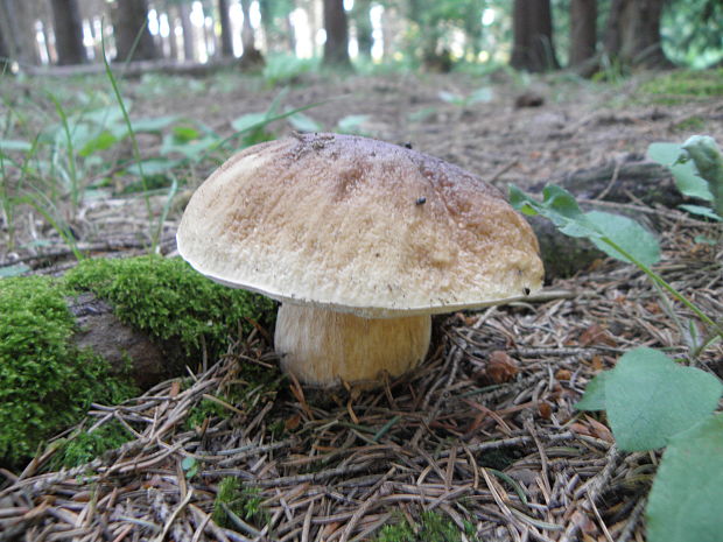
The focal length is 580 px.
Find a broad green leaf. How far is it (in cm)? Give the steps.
Location: (589, 224)
Opposite edges: (510, 190), (659, 253)
Apparent span = sqrt((659 - 510)^2 + (253 - 190)^2) = 162 px
True span: about 5.9 cm
Distance from the camera = focal length * true span / apparent span = 580 * 5.9 / 162 = 21.1 cm
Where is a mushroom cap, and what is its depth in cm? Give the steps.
Location: (358, 229)
Opposite edges: (187, 208), (537, 253)
Apparent span = sqrt((537 - 187)^2 + (253 - 208)^2) = 353 px
True span: about 11.8 cm
Distance from the camera = focal length * true span / apparent span = 580 * 11.8 / 353 = 19.4 cm
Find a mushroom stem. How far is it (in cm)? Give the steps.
Location: (348, 344)
Opposite edges: (274, 342), (428, 346)
Apparent span = sqrt((428 - 274)^2 + (346 - 342)^2) = 154 px
True span: about 6.3 cm
Distance from the camera = focal length * true span / apparent span = 580 * 6.3 / 154 = 23.7 cm
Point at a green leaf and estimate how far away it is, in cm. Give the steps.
Location: (655, 399)
Opposite edges: (608, 410), (720, 384)
Apparent span = sqrt((720 - 608)^2 + (410 - 384)^2) = 115 px
True span: about 3.6 cm
Distance from the camera = focal length * true span / apparent span = 580 * 3.6 / 115 = 18.2 cm
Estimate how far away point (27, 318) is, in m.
0.213
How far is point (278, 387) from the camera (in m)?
0.243
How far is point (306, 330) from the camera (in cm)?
23.6
